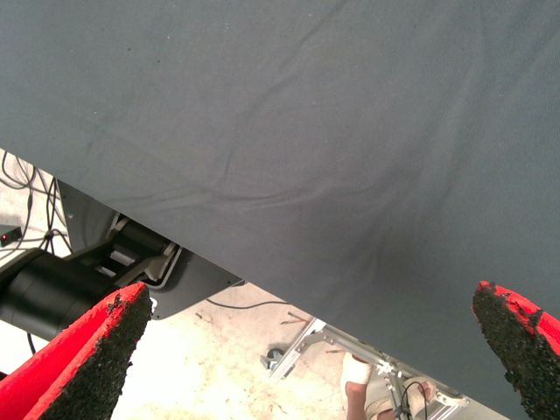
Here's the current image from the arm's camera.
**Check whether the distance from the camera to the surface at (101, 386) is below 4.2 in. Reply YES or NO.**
YES

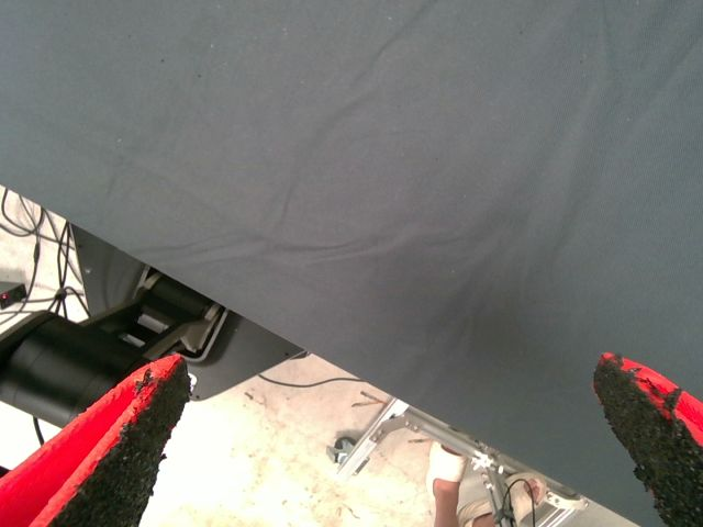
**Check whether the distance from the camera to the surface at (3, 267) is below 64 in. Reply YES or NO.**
YES

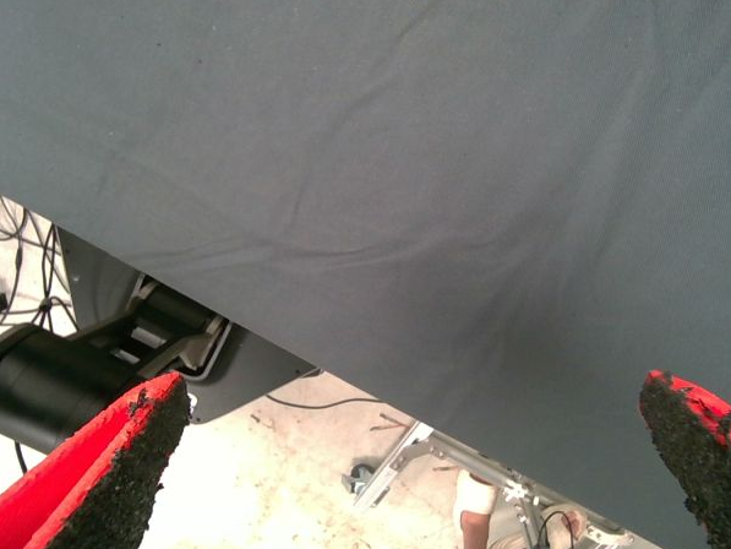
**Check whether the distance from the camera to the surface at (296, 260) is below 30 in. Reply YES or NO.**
YES

